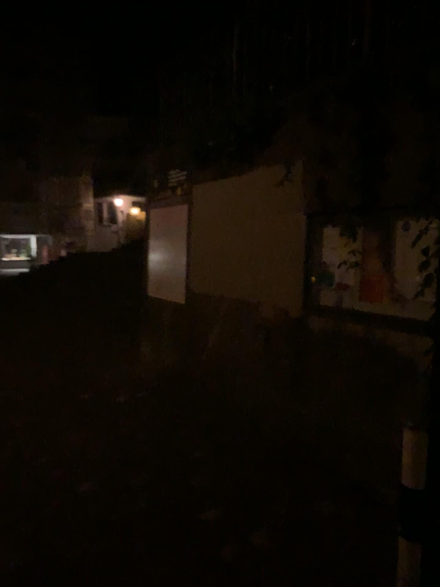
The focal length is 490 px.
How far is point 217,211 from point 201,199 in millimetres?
332

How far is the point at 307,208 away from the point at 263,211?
486 millimetres

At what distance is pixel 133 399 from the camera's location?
4.40m

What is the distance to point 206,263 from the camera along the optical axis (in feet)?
14.0

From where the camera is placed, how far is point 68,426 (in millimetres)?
3812

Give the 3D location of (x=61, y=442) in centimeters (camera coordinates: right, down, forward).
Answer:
(-112, 111, 353)

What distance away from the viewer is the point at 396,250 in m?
2.56

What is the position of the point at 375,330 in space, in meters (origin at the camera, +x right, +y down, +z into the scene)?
(0.84, 0.23, 2.64)

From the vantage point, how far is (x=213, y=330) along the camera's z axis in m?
4.17

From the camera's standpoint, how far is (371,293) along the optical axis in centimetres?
270

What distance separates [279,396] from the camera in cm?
337

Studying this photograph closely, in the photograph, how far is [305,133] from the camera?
2.91m

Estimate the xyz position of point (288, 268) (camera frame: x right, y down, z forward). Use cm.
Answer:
(46, -12, 329)

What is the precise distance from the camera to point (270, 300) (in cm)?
346
